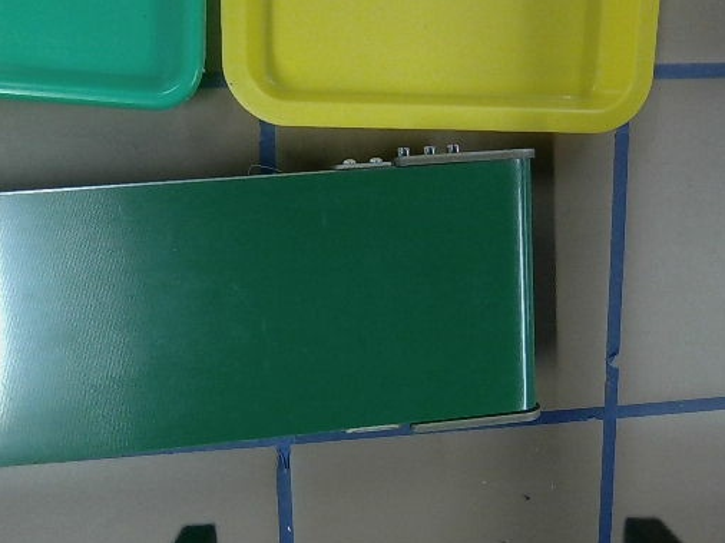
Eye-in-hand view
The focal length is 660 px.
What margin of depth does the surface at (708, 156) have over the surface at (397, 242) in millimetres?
84
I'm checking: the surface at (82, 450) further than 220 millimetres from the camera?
yes
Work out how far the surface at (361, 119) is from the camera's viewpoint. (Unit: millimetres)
403
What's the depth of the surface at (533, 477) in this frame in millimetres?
481
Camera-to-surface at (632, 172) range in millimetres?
455
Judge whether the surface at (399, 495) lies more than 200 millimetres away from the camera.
yes
